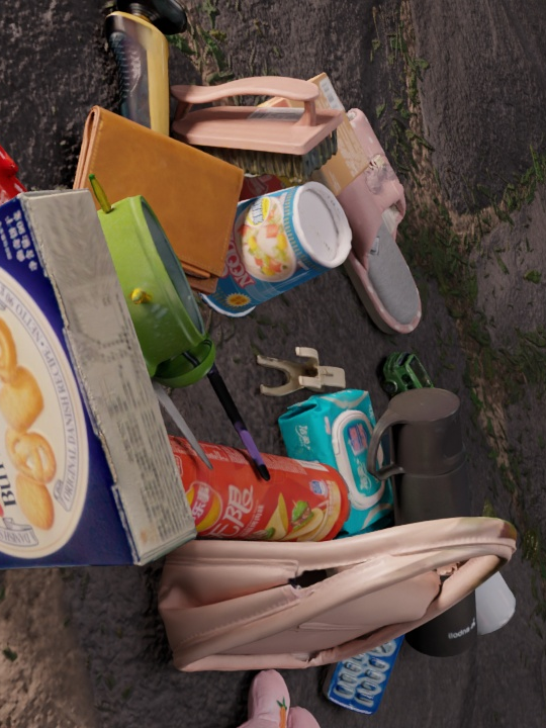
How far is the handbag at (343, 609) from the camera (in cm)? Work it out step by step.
Edge pixels: (158, 593), (510, 559)
Physical size across the view ≈ 24.5 cm
Size in the image = √((510 − 158)² + (593 − 559)²) = 354 px
Focal length ≈ 930 px
Depth = focal length × physical size ÷ size in the image = 930 × 24.5 ÷ 354 = 64.4 cm
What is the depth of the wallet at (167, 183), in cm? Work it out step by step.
Edge pixels: (76, 165), (231, 234)
Physical size across the view ≈ 12.6 cm
Size in the image = √((231 − 76)² + (234 − 165)²) = 170 px
Depth = focal length × physical size ÷ size in the image = 930 × 12.6 ÷ 170 = 68.9 cm
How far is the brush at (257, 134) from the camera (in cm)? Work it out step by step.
Edge pixels: (171, 94), (343, 118)
Physical size across the view ≈ 13.8 cm
Size in the image = √((343 − 171)² + (118 − 94)²) = 174 px
Depth = focal length × physical size ÷ size in the image = 930 × 13.8 ÷ 174 = 73.8 cm
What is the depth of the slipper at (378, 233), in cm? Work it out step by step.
Edge pixels: (356, 108), (390, 333)
Physical size across the view ≈ 22.9 cm
Size in the image = √((390 − 356)² + (333 − 108)²) = 228 px
Depth = focal length × physical size ÷ size in the image = 930 × 22.9 ÷ 228 = 93.4 cm
